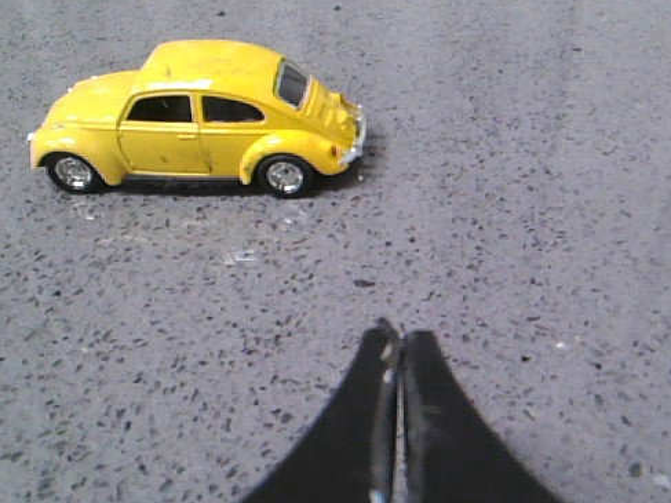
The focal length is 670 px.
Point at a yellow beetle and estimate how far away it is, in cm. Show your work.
Pixel: (211, 106)
Opposite edges: (47, 114), (364, 120)
Apparent span = sqrt((364 - 47)**2 + (120 - 114)**2) = 317 px
Real span ~ 10.7 cm
Distance from the camera = focal length * real span / apparent span = 670 * 10.7 / 317 = 22.6 cm
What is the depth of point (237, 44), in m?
0.236
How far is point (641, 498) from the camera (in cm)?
14.4
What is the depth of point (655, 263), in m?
0.202
